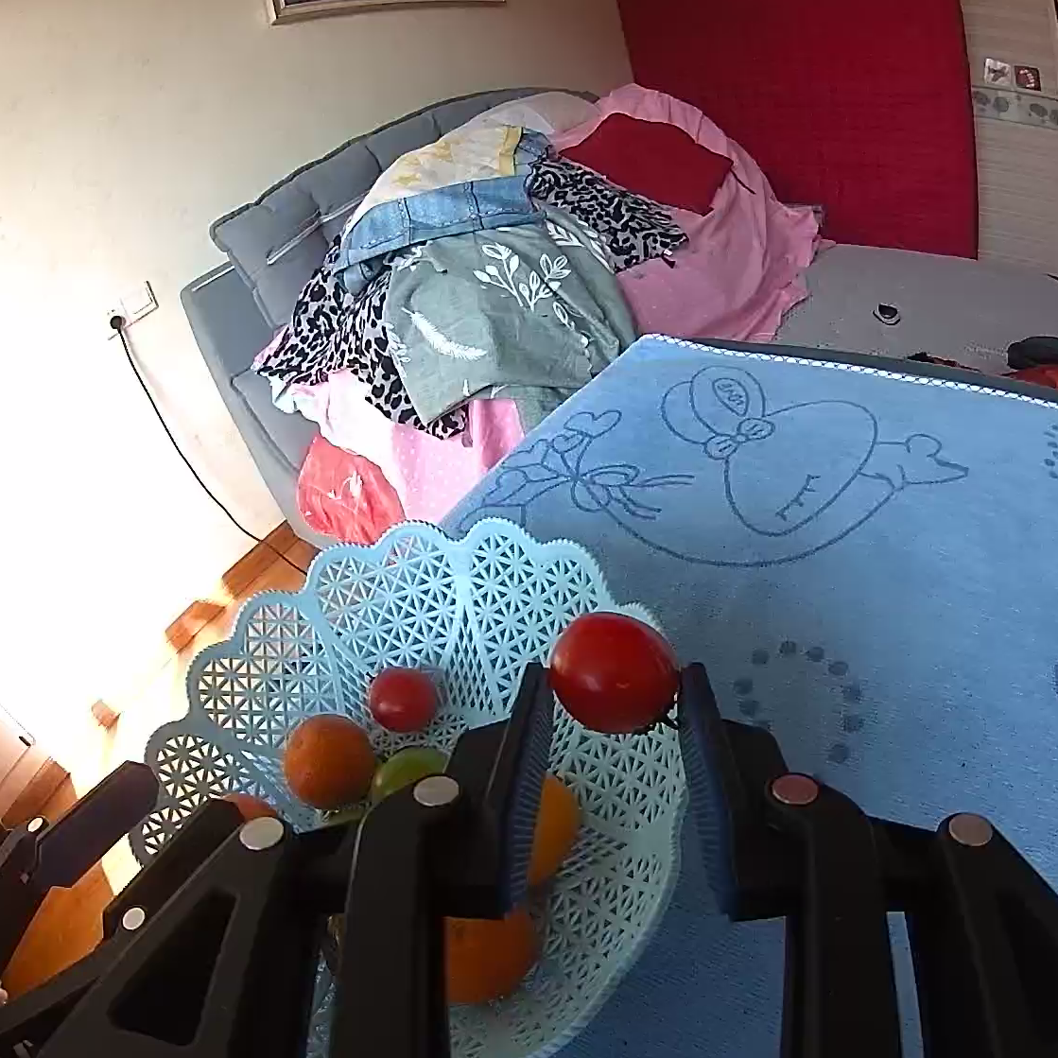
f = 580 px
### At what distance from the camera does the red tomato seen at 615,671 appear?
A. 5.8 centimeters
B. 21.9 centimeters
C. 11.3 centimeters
C.

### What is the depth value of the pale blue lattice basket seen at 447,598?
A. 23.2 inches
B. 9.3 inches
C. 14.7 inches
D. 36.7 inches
B.

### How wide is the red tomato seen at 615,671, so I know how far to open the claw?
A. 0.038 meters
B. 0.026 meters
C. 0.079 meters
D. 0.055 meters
B.

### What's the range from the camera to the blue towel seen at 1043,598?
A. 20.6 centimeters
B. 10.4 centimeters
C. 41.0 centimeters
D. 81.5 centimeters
A.

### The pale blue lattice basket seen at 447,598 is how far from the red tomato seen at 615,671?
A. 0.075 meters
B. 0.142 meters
B.

